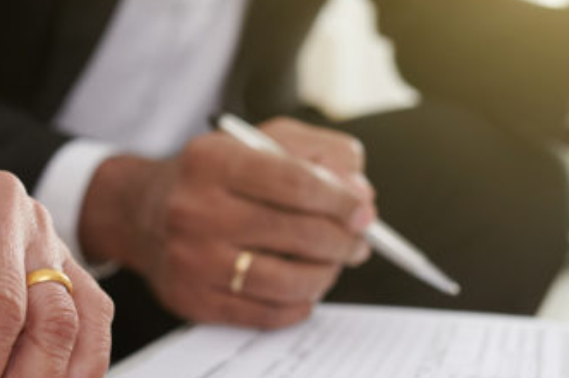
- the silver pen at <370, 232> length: 125mm
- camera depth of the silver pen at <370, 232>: 536mm
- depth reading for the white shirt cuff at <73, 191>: 593mm
